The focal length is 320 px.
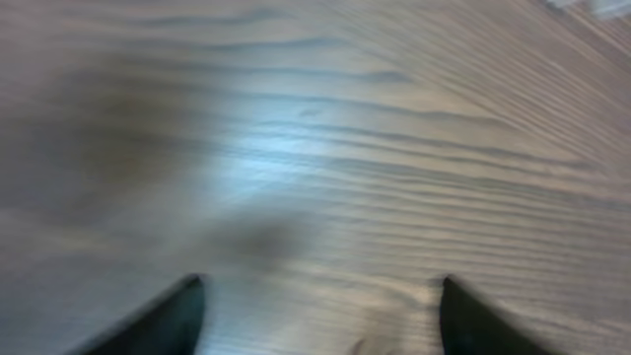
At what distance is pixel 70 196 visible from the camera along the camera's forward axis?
132mm

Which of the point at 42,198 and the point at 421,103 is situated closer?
the point at 42,198

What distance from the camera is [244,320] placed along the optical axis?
0.530ft

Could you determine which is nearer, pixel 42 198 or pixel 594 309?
pixel 42 198

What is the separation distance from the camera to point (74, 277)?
134 mm

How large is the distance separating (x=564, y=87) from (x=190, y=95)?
0.260 meters

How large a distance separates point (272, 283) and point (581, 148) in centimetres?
25.6

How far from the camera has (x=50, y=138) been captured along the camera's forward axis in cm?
12.8

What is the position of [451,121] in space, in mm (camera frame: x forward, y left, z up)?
(200, -84, 35)

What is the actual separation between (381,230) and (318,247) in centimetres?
3.9

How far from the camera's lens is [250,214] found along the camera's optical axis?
0.522 feet

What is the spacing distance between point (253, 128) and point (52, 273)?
10.4 centimetres

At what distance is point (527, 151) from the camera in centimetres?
22.6

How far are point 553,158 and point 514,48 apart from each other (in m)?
0.087

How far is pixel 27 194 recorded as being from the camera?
12.6cm

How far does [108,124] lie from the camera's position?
13.5 centimetres

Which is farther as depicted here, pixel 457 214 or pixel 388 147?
pixel 457 214

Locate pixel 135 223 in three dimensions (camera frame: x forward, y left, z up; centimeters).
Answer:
(14.1, 8.0, -2.0)

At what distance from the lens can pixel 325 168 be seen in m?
0.172

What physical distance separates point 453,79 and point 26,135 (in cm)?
21.7

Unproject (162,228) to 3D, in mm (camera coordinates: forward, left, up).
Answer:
(145, 70, -23)

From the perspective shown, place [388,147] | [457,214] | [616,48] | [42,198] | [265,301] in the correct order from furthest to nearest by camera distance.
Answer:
[616,48] > [457,214] > [388,147] > [265,301] > [42,198]

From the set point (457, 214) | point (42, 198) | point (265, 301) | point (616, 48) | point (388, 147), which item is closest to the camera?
point (42, 198)
